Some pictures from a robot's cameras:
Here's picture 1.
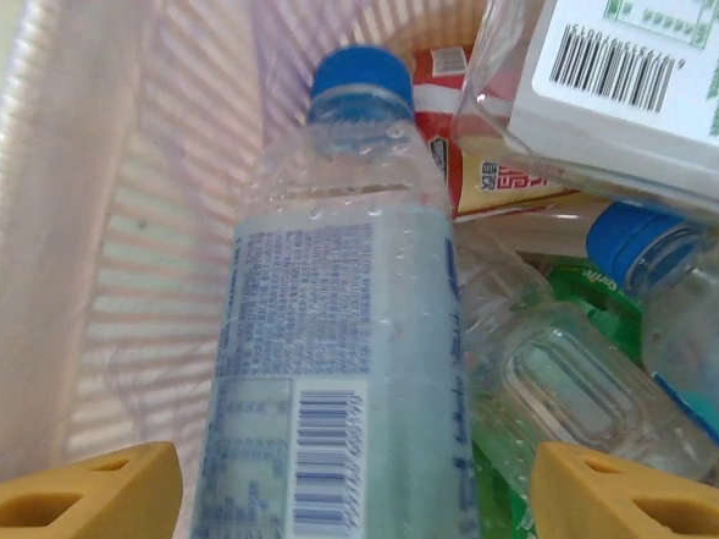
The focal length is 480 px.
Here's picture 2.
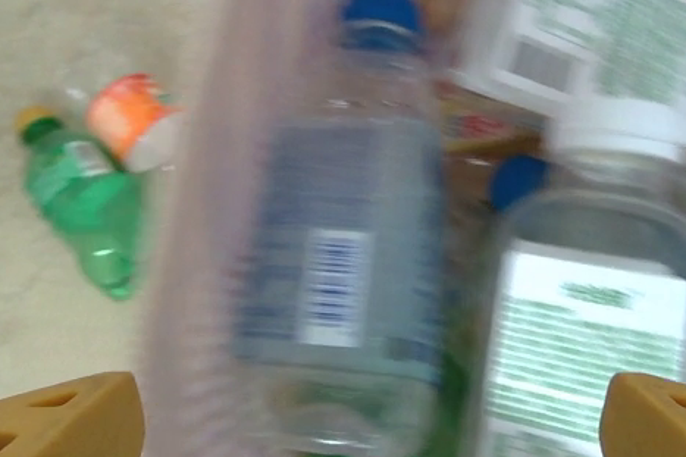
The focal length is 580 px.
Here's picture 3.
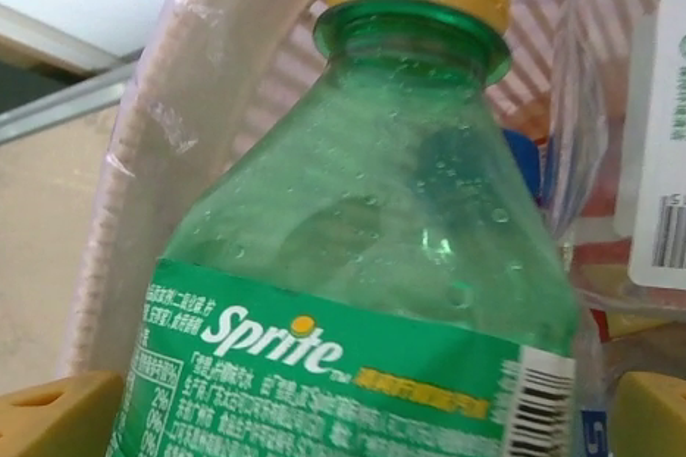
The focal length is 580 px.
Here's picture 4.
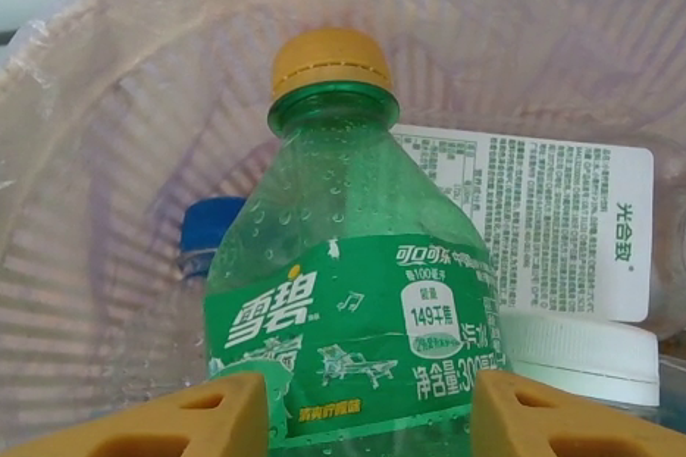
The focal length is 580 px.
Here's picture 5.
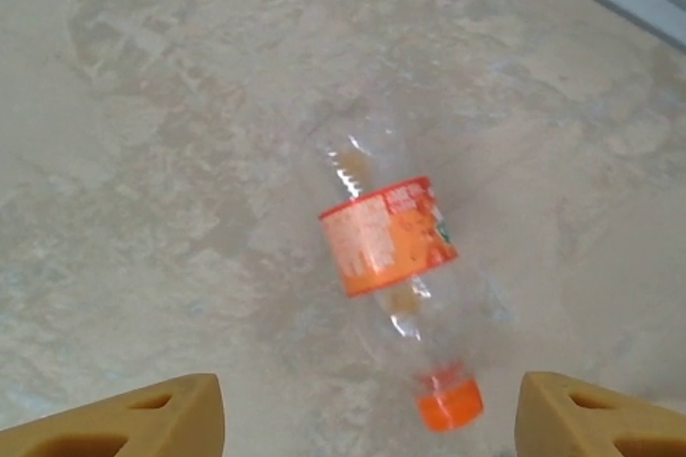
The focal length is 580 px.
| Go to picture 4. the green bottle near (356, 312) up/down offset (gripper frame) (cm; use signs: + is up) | +1.2 |
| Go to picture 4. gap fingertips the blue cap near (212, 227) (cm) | 9.7 |
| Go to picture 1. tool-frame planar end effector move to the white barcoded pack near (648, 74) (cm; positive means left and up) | -6.9, +6.7 |
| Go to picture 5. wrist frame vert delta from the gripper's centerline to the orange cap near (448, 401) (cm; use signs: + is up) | -13.2 |
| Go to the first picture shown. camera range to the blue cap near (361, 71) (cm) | 13.7 |
